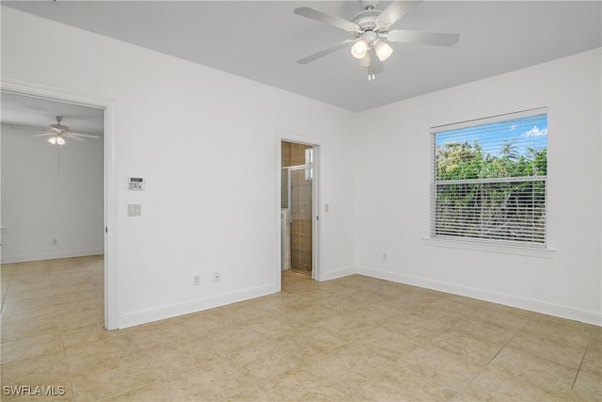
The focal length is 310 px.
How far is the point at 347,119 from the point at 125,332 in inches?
167

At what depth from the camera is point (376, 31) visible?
2.37 meters

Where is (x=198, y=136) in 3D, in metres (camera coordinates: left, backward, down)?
(1.16, -3.51, -0.74)

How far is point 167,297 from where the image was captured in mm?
3271

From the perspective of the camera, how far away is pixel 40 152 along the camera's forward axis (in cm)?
651

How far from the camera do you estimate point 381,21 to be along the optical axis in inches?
86.4

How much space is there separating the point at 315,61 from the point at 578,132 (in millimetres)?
2855

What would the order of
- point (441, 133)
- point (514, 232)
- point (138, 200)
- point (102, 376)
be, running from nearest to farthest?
1. point (102, 376)
2. point (138, 200)
3. point (514, 232)
4. point (441, 133)

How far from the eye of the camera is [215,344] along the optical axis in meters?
2.68

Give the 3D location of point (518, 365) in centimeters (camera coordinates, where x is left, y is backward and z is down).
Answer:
(-164, -234, 124)

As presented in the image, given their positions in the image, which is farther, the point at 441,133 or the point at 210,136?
the point at 441,133

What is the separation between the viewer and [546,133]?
344cm

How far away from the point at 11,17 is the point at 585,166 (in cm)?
542

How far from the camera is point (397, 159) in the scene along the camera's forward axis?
4.77 metres

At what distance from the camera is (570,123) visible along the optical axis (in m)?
3.27

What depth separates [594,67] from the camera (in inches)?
123

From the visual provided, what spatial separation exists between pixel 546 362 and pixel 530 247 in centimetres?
155

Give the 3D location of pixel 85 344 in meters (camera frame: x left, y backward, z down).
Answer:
(1.86, -2.66, 1.23)

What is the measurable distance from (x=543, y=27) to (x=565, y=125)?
116cm

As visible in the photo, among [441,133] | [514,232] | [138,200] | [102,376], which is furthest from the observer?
[441,133]

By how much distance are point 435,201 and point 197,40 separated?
3.60 m

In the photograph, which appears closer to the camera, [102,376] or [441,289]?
[102,376]

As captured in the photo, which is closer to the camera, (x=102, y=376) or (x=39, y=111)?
(x=102, y=376)
